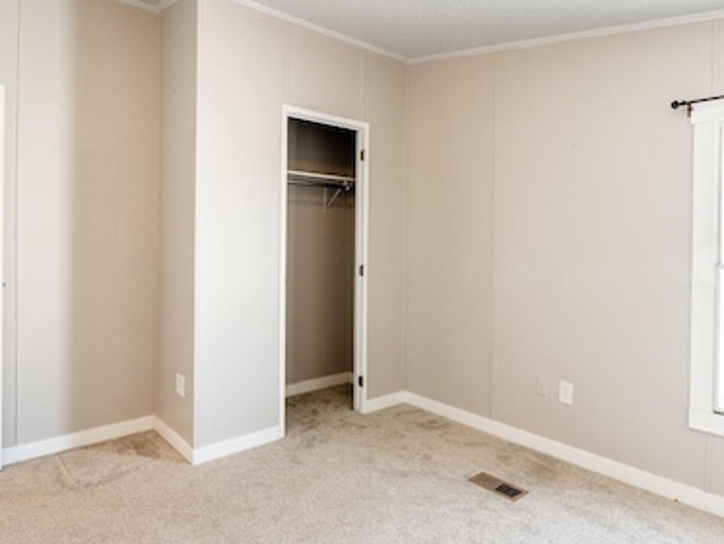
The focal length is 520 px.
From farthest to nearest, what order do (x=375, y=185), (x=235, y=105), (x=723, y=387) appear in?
(x=375, y=185) > (x=235, y=105) > (x=723, y=387)

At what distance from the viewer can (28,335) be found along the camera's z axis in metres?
3.12

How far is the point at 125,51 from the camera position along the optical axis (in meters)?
3.29

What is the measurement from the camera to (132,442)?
340 centimetres

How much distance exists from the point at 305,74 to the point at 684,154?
2372mm

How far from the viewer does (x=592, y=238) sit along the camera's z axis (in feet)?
10.1

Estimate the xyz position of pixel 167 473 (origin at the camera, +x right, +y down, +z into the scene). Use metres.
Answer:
(-1.05, 1.09, 3.03)

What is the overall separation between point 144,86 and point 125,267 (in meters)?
1.16

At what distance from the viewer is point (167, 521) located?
2558mm

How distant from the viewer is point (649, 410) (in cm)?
290

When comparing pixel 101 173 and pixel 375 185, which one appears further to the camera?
pixel 375 185

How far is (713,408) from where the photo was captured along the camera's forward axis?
2667 mm

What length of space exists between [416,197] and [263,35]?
1.62 metres

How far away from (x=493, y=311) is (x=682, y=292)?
1213 mm

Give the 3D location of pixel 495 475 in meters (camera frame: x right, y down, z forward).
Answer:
(0.78, 1.16, 3.05)

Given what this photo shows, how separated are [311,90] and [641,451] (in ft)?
9.92

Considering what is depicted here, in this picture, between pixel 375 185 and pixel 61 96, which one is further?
pixel 375 185

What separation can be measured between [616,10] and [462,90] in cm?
120

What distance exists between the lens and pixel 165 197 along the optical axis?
3.39 metres

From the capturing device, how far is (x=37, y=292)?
3.13 meters

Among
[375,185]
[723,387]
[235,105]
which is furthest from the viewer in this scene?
[375,185]

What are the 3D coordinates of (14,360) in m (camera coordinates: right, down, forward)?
(-1.92, 0.48, 3.09)
